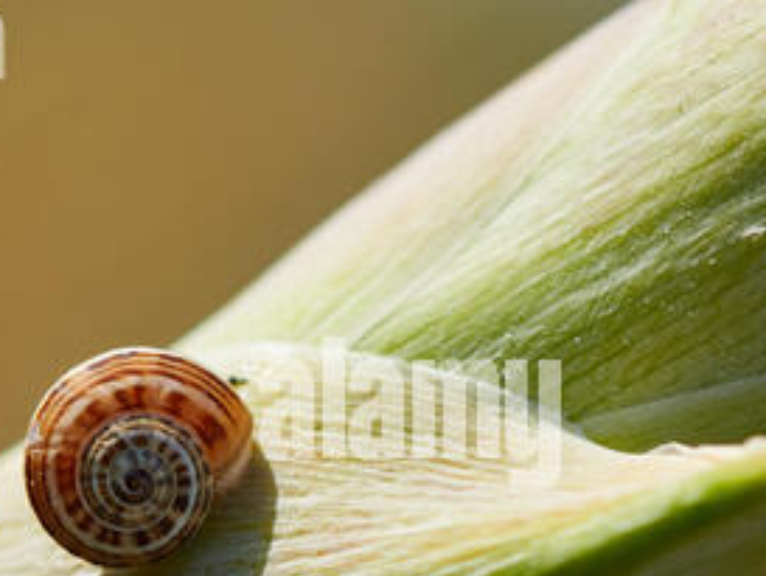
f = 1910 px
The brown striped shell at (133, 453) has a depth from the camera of 0.13 m.
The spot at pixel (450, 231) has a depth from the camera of 0.12 m.
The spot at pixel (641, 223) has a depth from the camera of 0.12 m.
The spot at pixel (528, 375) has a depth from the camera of 0.12 m.
